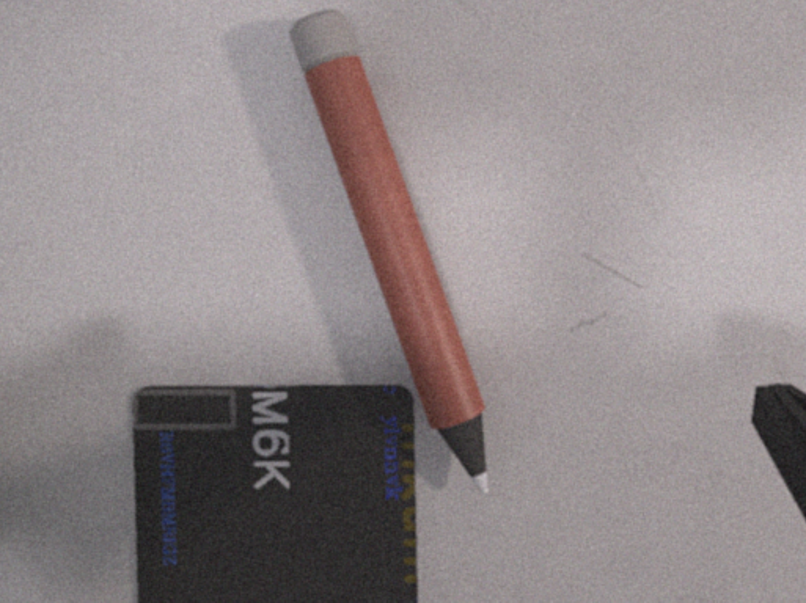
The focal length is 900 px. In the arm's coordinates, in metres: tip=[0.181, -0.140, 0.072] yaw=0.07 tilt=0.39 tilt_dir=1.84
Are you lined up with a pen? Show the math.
Pen: at (392, 236)
Going straight down, the gripper lands at: (408, 353)
Error right in the image ≈ 0.000 m
Error up in the image ≈ 0.022 m
Image right, in the arm's axes = (cos(yaw), sin(yaw)) = (cos(0.07), sin(0.07)) = (0.998, 0.070)
Image up, in the arm's axes = (-sin(yaw), cos(yaw)) = (-0.070, 0.998)
Move = error right × image right + error up × image up = 0.000 × (0.998, 0.070) + 0.022 × (-0.070, 0.998) = (-0.002, 0.022) m
New position = tip + move = (0.181, -0.140) + (-0.002, 0.022) = (0.179, -0.118) m
Length of the move = √((-0.002)² + 0.022²) = 0.022 m
Lined up (within 0.02 m)? 0.022 ≥ 0.02, so no
